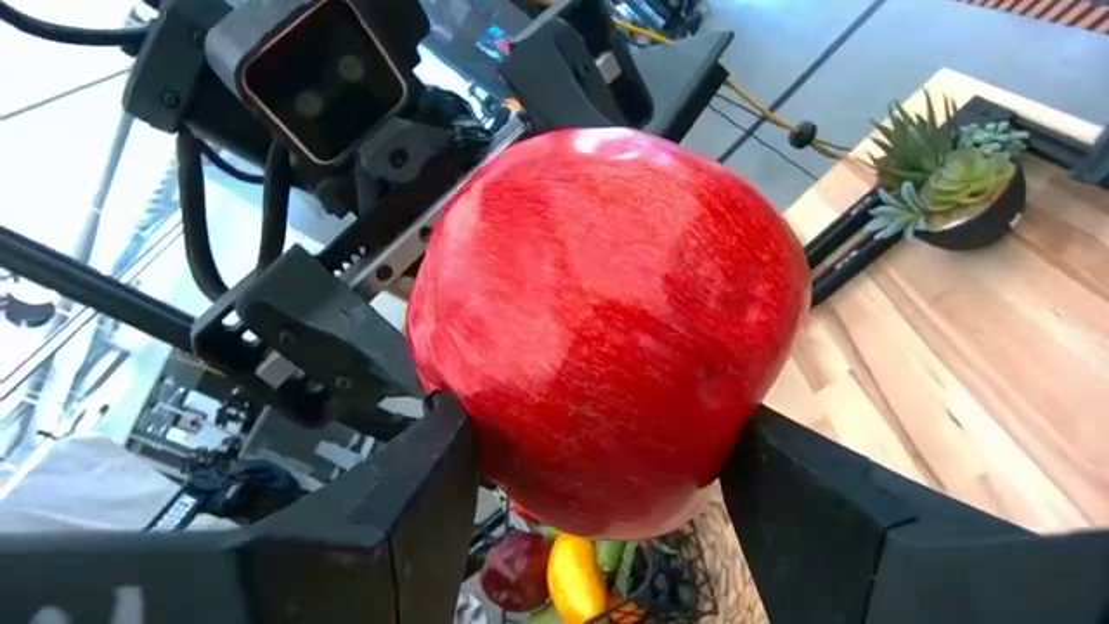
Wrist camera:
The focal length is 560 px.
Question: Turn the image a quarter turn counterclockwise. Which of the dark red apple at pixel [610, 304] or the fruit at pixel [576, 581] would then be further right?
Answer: the fruit

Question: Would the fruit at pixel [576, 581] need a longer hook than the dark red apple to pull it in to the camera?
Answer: yes

